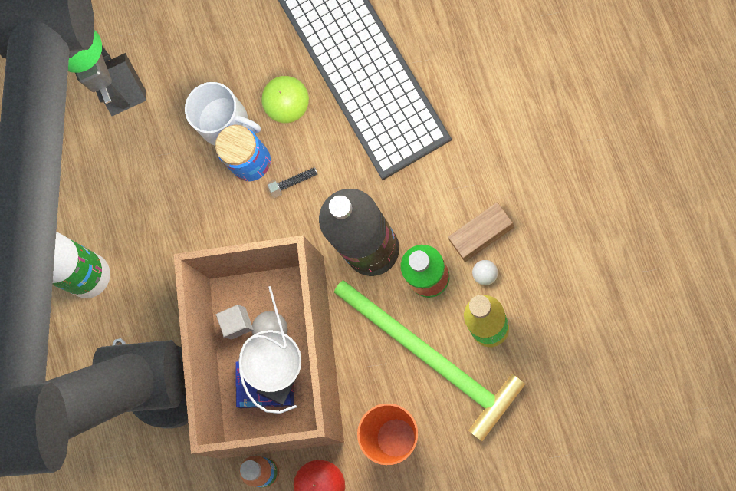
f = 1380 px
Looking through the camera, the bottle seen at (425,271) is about 2.07 m away.
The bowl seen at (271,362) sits 2.12 m from the camera.
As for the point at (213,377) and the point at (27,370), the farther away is the point at (213,377).
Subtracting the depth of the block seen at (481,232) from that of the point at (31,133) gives -0.47 m.
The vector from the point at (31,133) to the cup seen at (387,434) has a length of 0.77 m.
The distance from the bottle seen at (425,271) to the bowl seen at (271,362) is 0.28 m.
